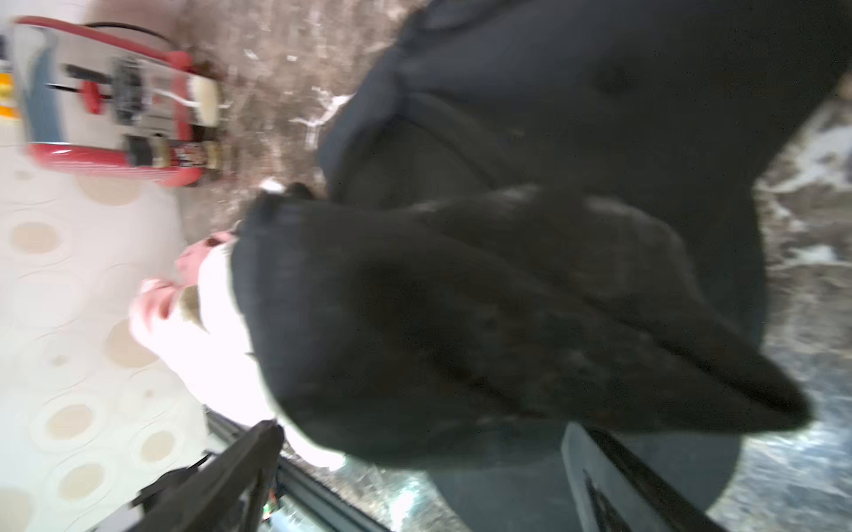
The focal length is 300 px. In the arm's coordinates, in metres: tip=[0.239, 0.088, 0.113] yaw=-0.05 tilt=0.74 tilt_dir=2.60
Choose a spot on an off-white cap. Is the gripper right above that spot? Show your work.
Off-white cap: at (216, 351)
Spot straight below the gripper: (426, 434)
Gap right in the image ~ -0.215 m
Gap up in the image ~ -0.034 m, after correcting for the viewing angle (in raw pixels, the point is above the landing spot)
Image right, in the arm's axes = (cos(yaw), sin(yaw)) = (cos(-0.05), sin(-0.05)) = (0.999, -0.050)
Image up, in the arm's axes = (-sin(yaw), cos(yaw)) = (0.050, 0.999)
Move = gap right * image right + gap up * image up = -0.215 * (0.999, -0.050) + (-0.034) * (0.050, 0.999) = (-0.216, -0.023) m
Goal = tip + move = (0.239, 0.088) + (-0.216, -0.023) = (0.023, 0.065) m
Distance to move = sqrt((-0.216)**2 + (-0.023)**2) = 0.217 m
Lined up (within 0.02 m)? 0.217 >= 0.02, so no
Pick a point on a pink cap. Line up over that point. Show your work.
Pink cap: at (154, 304)
Spot straight below the gripper: (426, 434)
Gap right in the image ~ -0.395 m
Gap up in the image ~ -0.029 m, after correcting for the viewing angle (in raw pixels, the point is above the landing spot)
Image right, in the arm's axes = (cos(yaw), sin(yaw)) = (cos(-0.05), sin(-0.05)) = (0.999, -0.050)
Image up, in the arm's axes = (-sin(yaw), cos(yaw)) = (0.050, 0.999)
Move = gap right * image right + gap up * image up = -0.395 * (0.999, -0.050) + (-0.029) * (0.050, 0.999) = (-0.396, -0.009) m
Goal = tip + move = (0.239, 0.088) + (-0.396, -0.009) = (-0.157, 0.079) m
Distance to move = sqrt((-0.396)**2 + (-0.009)**2) = 0.396 m
Lined up already (within 0.02 m)? 0.396 >= 0.02, so no
